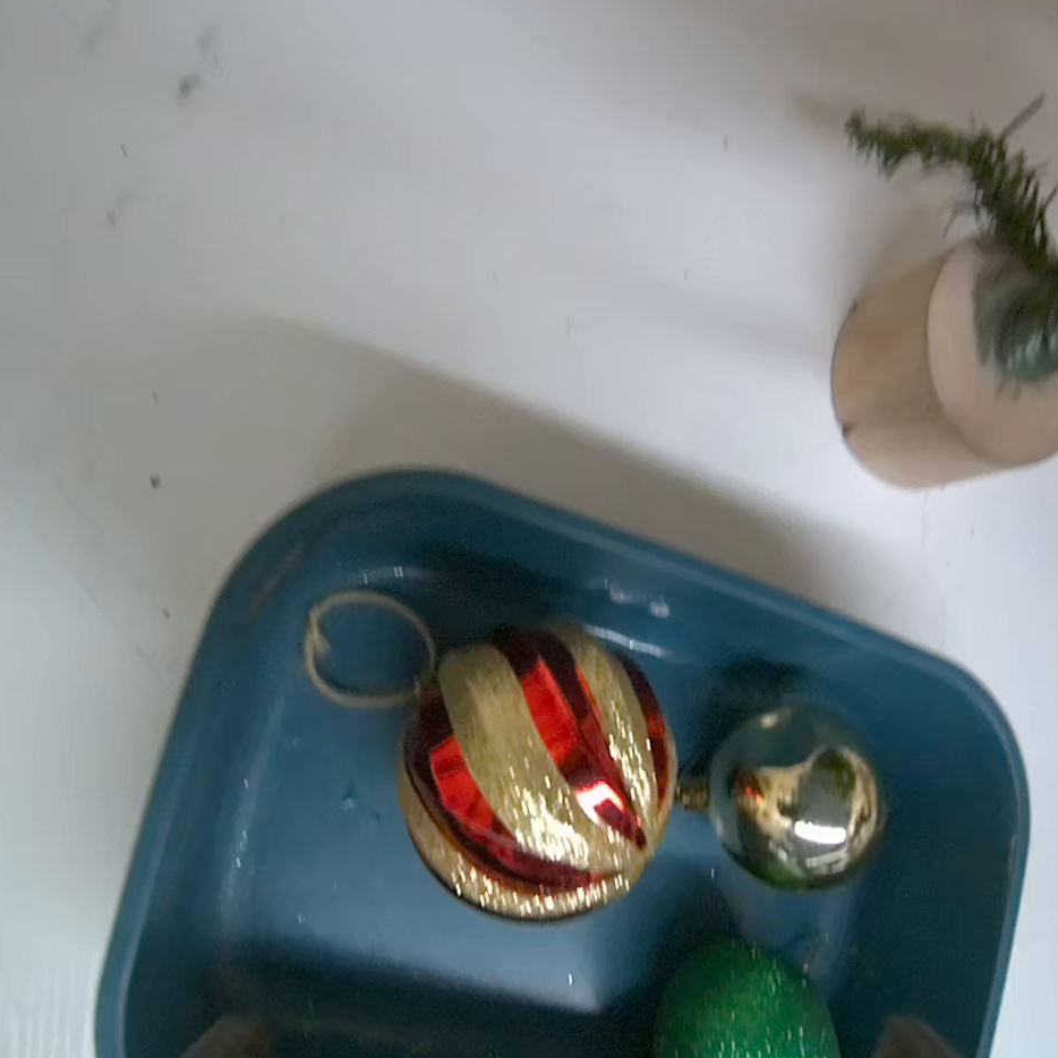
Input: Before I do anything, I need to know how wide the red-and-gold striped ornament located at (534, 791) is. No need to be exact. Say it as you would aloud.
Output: Seven centimetres
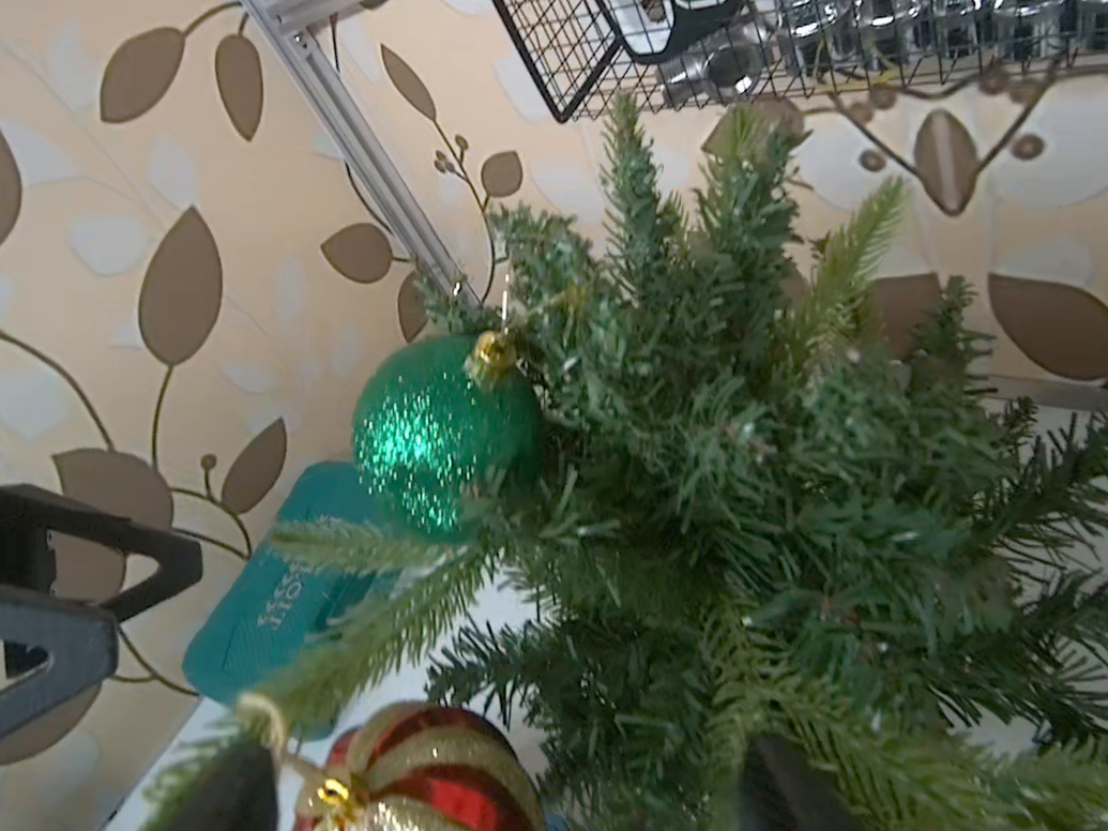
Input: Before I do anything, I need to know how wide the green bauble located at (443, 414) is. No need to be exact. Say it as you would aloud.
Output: Five centimetres
